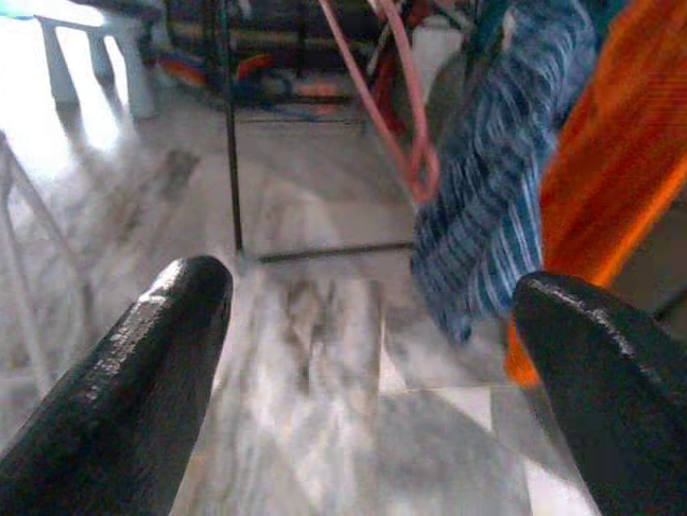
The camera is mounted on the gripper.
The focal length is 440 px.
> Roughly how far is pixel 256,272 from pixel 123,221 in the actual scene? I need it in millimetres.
353
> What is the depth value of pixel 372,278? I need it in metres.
1.093
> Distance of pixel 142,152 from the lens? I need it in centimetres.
124.2
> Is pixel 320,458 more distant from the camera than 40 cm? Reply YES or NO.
YES
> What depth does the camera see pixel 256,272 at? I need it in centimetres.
103.9
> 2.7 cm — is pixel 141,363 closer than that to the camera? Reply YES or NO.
NO
